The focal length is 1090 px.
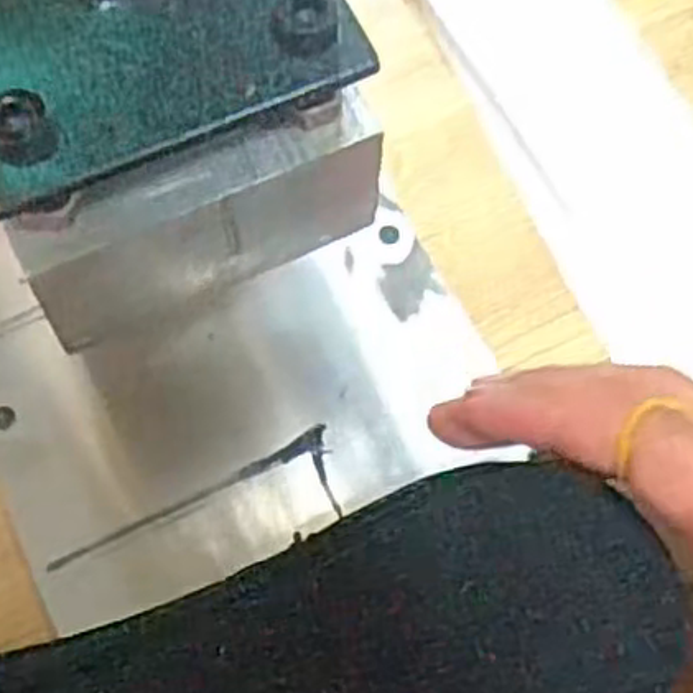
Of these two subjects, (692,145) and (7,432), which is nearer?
(7,432)

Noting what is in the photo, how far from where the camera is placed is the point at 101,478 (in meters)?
0.311

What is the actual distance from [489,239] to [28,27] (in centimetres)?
17.2

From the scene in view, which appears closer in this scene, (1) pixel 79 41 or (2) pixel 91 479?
(1) pixel 79 41

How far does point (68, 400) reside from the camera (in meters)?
0.319

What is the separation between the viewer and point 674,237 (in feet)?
1.132

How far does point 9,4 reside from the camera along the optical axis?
0.215 m

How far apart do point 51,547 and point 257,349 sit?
0.082m

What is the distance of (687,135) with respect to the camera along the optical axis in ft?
1.183

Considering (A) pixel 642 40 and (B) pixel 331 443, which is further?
(A) pixel 642 40

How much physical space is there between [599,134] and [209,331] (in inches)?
5.71

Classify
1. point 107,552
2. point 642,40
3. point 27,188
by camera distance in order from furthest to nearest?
point 642,40, point 107,552, point 27,188

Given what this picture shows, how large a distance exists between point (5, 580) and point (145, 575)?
0.039 meters

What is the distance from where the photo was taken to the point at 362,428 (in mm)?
317

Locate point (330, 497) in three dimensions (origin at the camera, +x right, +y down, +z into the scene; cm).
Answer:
(-0.5, 4.3, 30.7)

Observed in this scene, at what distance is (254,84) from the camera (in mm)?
213

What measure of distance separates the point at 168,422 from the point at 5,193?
0.421ft

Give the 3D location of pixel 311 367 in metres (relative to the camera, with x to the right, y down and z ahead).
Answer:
(-0.010, 0.006, 0.326)

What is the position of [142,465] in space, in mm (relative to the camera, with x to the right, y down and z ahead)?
(-59, 34, 313)

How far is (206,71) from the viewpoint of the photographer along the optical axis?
0.700 ft

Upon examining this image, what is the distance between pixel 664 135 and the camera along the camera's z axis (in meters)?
0.361

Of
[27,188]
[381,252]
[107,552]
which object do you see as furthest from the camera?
[381,252]
